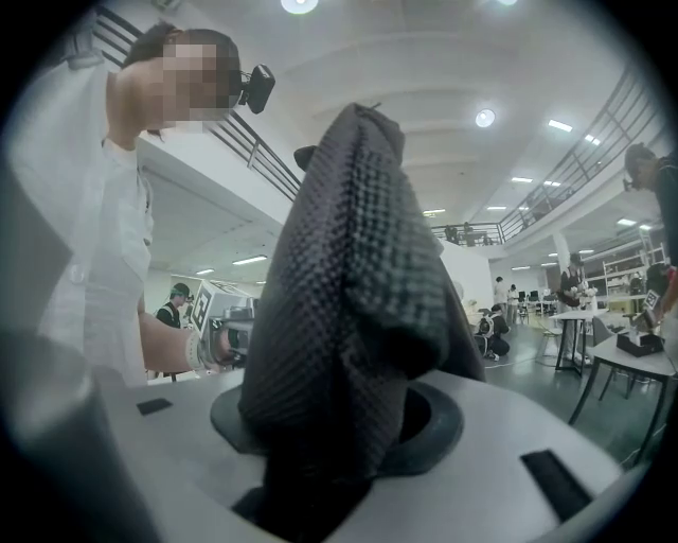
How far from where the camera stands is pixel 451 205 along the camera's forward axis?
629.7cm

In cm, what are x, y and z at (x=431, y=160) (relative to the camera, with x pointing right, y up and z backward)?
(329.8, 406.9, -450.0)

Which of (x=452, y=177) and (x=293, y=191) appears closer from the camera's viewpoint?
(x=293, y=191)

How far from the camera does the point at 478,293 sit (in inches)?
126.60

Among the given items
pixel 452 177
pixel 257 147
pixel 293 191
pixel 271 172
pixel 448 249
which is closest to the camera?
pixel 257 147

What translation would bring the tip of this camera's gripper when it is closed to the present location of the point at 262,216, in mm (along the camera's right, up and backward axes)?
(-1013, 829, -1837)

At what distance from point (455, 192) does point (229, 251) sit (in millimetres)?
8592

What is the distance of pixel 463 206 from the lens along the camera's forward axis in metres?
6.142

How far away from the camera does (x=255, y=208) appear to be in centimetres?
174.5

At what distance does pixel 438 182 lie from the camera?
5.332 metres

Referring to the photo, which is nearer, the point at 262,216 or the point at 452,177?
the point at 262,216

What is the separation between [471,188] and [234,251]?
29.348ft

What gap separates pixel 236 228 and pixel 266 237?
61.9 centimetres

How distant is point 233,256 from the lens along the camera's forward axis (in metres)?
3.822

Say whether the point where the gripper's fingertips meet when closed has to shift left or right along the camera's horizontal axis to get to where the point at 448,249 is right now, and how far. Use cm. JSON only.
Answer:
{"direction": "right", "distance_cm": 281.2}

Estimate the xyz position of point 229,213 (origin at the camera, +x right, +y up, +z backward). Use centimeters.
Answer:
(-165.4, 93.0, -205.8)

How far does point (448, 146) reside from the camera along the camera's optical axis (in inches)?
151.53

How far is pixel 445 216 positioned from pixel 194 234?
9.566 metres

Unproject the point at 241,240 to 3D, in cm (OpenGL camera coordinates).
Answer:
(-204.0, 72.9, -299.9)

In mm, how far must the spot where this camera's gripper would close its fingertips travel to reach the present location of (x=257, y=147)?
2864

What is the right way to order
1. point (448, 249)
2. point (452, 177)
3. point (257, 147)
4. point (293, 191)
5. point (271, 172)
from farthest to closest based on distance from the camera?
point (452, 177), point (448, 249), point (293, 191), point (271, 172), point (257, 147)

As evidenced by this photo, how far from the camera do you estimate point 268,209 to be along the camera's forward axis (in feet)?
6.352

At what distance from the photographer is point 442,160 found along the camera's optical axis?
4407 millimetres

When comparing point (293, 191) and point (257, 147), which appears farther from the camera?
point (293, 191)

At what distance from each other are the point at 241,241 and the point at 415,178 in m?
6.346

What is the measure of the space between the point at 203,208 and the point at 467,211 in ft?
31.873
